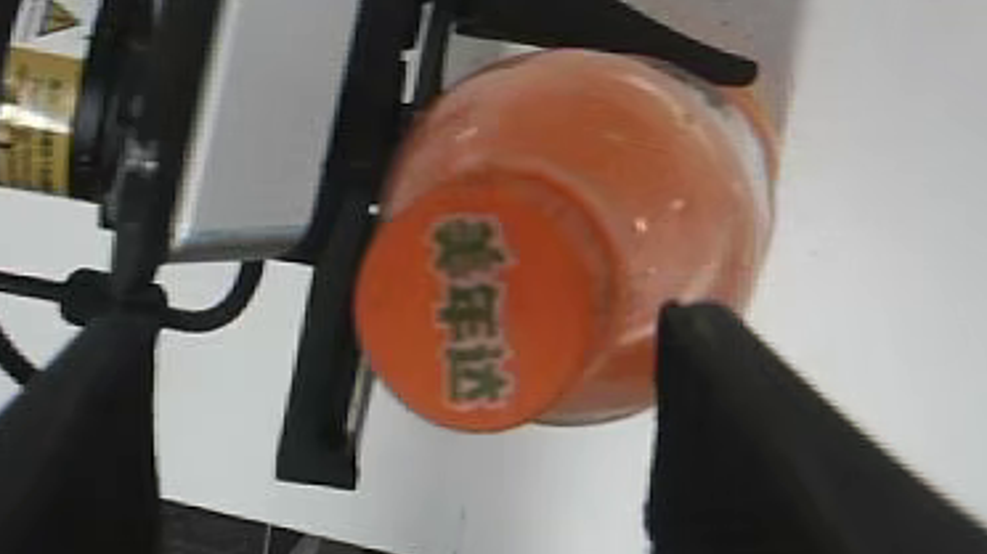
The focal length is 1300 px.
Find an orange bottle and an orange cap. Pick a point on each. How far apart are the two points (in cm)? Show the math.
Orange bottle: at (577, 192), depth ≈ 18.9 cm
Orange cap: at (481, 287), depth ≈ 17.7 cm
Difference in the image plane ≈ 1.9 cm
Depth difference = 18.9 - 17.7 = 1.2 cm
Distance = sqrt(difference in the image plane^2 + depth difference^2) = sqrt(1.9^2 + 1.2^2) = 2.2 cm
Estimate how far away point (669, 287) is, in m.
0.205
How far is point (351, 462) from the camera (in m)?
0.349
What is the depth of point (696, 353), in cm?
10.5
